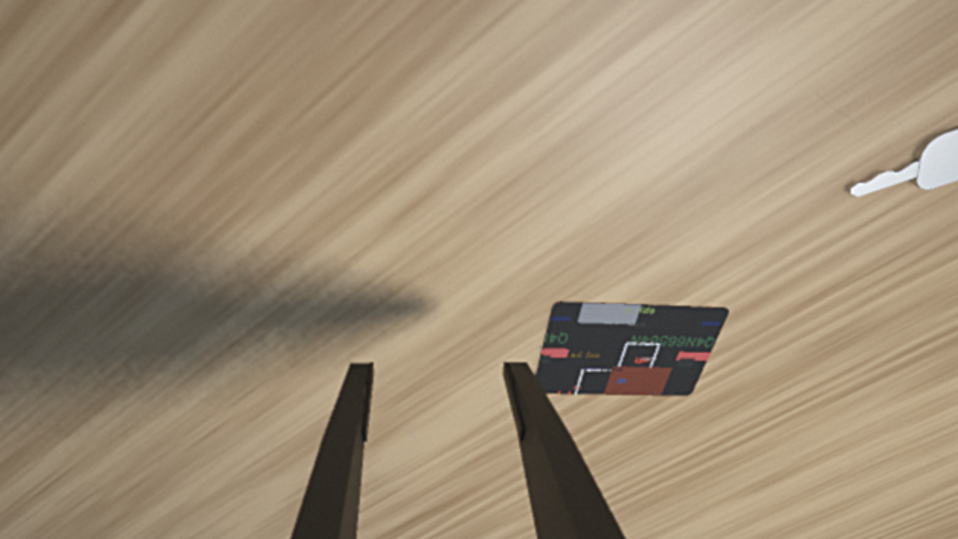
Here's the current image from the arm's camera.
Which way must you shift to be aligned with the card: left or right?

right

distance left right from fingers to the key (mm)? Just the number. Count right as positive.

+200

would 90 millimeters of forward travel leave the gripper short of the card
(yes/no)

No.

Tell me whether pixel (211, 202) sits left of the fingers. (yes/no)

Yes.

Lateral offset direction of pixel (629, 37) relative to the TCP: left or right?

right

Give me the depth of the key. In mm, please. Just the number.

195

